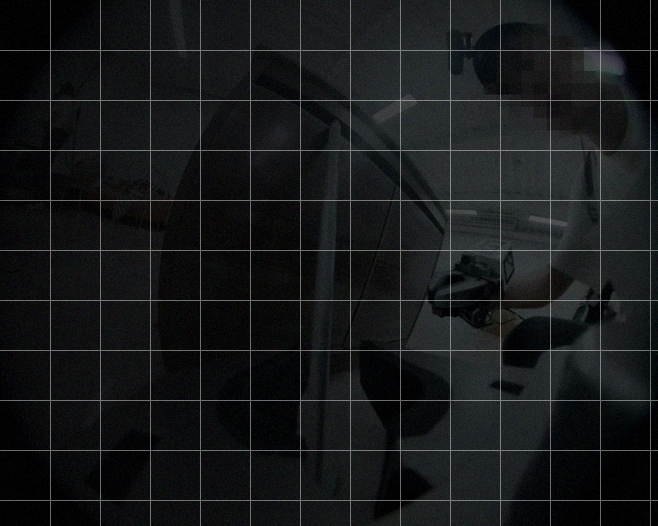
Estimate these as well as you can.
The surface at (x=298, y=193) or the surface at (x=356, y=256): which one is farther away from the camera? The surface at (x=356, y=256)
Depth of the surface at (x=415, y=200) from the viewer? 422 mm
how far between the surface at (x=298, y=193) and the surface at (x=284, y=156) 64 mm
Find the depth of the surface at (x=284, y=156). 209 mm
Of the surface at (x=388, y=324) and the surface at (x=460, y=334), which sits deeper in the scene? The surface at (x=460, y=334)
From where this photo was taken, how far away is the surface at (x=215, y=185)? 169 mm
